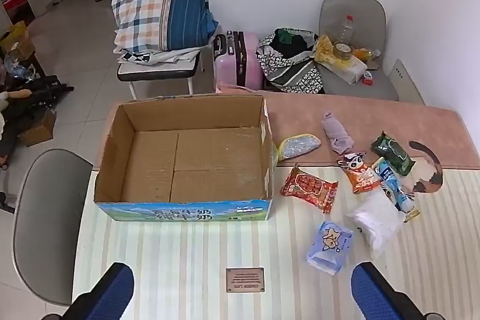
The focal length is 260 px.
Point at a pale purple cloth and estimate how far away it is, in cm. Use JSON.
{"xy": [341, 143], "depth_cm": 59.9}
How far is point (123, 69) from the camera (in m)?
1.18
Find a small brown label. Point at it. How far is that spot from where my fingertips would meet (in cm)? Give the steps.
Where the fingertips would meet: at (240, 253), depth: about 13.1 cm
Small brown label: at (238, 279), depth: about 49.0 cm
Ahead = object depth - fingertip depth = 49.0 - 13.1 = 35.9 cm
Right of the fingertips: about -0.4 cm
Down from the fingertips: about 14.9 cm
Straight-line distance = sqrt(ahead^2 + right^2 + down^2) = sqrt(35.9^2 + (-0.4)^2 + 14.9^2) = 38.9 cm
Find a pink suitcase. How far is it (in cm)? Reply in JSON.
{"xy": [236, 65], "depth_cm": 114.6}
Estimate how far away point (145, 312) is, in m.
0.45
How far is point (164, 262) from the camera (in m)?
0.50
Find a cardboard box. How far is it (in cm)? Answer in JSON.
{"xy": [40, 131], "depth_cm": 144.9}
